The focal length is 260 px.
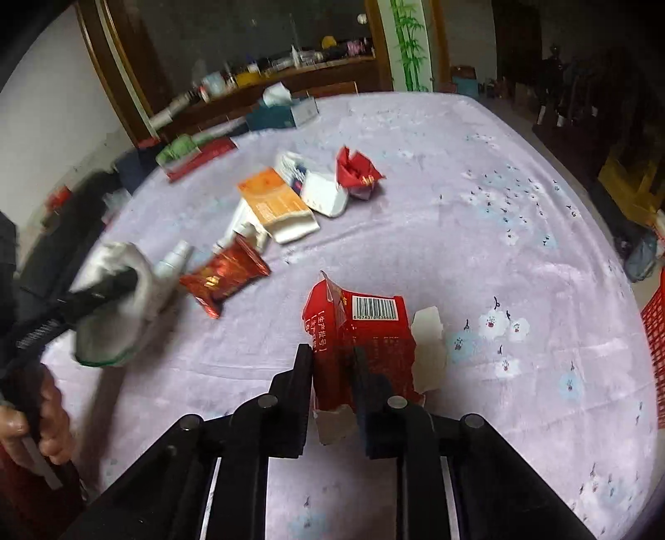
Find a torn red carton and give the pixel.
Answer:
[366,345]

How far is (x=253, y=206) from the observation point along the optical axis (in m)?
0.231

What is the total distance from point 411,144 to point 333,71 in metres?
0.792

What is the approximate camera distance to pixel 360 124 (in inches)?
15.76

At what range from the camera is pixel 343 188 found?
0.225m

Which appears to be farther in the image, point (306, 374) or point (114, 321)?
point (114, 321)

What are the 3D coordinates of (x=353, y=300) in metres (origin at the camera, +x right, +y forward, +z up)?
(0.015, 0.143, -0.008)

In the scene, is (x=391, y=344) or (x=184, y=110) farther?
(x=184, y=110)

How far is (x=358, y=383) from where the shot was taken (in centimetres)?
9.2

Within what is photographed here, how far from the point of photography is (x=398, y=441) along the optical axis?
65 millimetres

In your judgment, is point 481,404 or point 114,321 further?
point 114,321

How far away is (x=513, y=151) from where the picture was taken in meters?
0.273

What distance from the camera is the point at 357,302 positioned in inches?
5.63

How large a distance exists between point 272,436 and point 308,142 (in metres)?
0.436

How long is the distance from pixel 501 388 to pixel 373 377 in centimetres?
10.1

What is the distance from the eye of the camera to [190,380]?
0.175m

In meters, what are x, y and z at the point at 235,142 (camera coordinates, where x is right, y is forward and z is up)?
(-0.211, 0.493, 0.334)

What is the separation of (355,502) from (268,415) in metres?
0.094
